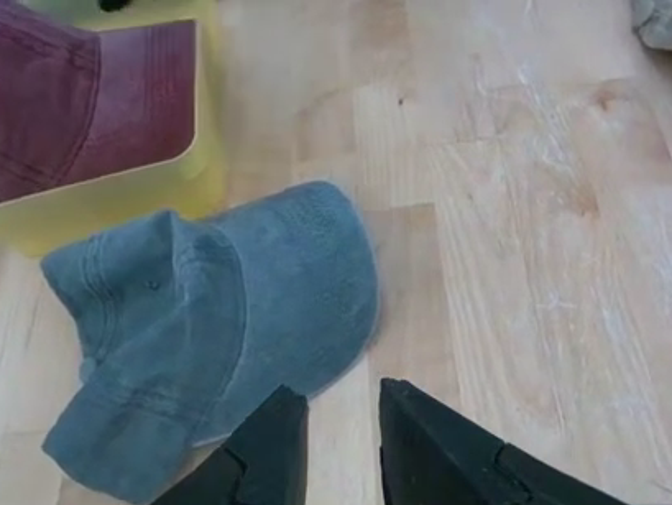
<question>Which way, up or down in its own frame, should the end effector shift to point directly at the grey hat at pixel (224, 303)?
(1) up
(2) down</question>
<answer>(2) down</answer>
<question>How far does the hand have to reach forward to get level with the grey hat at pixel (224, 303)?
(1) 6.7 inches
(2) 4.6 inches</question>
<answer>(1) 6.7 inches</answer>
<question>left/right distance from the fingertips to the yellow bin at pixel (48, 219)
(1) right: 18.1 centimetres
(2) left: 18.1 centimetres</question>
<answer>(2) left: 18.1 centimetres</answer>
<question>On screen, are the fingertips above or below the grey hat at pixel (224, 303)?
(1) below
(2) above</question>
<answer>(1) below</answer>
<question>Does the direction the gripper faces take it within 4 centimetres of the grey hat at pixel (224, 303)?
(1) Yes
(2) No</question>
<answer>(2) No</answer>
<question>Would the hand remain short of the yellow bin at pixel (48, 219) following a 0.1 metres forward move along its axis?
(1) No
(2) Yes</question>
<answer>(2) Yes</answer>
